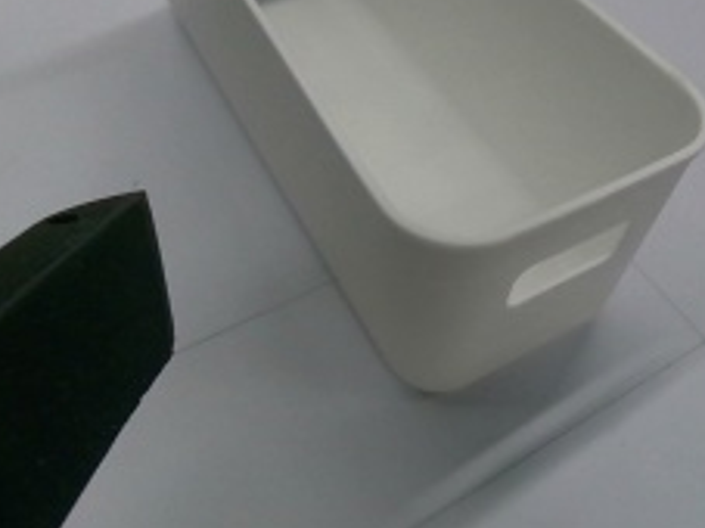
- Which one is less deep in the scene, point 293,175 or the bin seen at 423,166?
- point 293,175
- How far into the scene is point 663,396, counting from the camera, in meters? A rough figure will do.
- around 0.22 meters
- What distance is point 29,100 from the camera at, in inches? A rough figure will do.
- around 13 inches
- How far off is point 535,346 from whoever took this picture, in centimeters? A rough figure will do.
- around 23 centimeters
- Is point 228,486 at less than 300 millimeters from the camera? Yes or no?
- yes
